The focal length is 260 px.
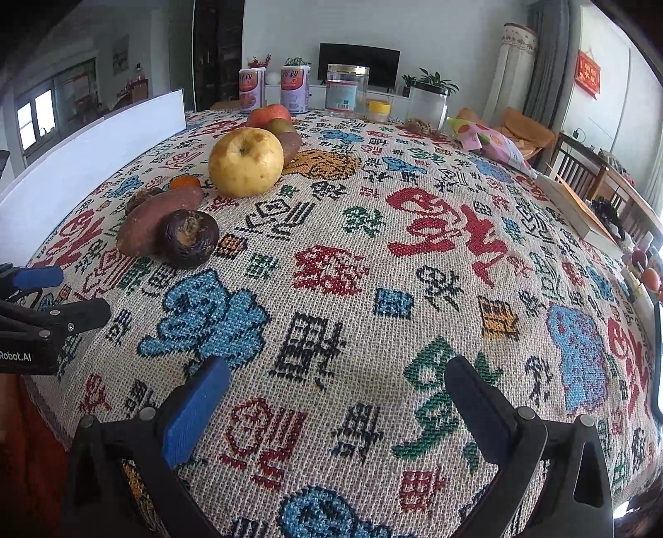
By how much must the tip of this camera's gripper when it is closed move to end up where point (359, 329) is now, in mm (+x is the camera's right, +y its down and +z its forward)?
(12, -13, 3)

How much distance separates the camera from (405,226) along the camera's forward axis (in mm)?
199

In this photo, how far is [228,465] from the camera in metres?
0.080

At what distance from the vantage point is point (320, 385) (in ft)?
0.361

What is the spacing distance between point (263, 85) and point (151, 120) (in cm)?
27.7

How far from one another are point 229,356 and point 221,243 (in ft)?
0.290

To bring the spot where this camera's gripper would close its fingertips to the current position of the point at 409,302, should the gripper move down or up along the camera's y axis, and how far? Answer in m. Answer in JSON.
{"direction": "up", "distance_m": 0.026}

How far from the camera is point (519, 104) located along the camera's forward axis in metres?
1.522

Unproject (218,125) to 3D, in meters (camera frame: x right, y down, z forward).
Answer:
(-0.239, -0.327, 0.409)

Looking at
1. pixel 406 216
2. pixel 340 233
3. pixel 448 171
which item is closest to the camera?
pixel 340 233

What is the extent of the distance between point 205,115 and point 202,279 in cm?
62.9

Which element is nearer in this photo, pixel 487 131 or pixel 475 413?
pixel 475 413

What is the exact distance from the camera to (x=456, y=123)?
42.5 cm

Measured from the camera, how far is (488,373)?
0.383 feet

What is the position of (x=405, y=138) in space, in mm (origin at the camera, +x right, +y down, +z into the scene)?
(128, -270, 400)

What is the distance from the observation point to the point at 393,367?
0.118 metres

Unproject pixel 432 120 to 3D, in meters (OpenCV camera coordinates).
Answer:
(0.197, -0.334, 0.413)

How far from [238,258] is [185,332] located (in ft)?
0.200

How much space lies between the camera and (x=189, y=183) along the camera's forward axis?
0.628ft

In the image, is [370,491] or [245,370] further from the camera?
[245,370]

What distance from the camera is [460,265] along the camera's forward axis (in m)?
0.171

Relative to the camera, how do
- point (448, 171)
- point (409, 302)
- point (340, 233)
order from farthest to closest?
point (448, 171) → point (340, 233) → point (409, 302)

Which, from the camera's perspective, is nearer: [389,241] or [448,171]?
[389,241]

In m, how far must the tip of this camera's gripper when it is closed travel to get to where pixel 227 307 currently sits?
0.065

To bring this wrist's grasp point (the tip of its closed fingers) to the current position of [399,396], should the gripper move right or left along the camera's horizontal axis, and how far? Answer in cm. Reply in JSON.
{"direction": "right", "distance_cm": 2.9}

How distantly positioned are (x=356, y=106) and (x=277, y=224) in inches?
16.97

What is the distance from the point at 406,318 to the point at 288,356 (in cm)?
6.8
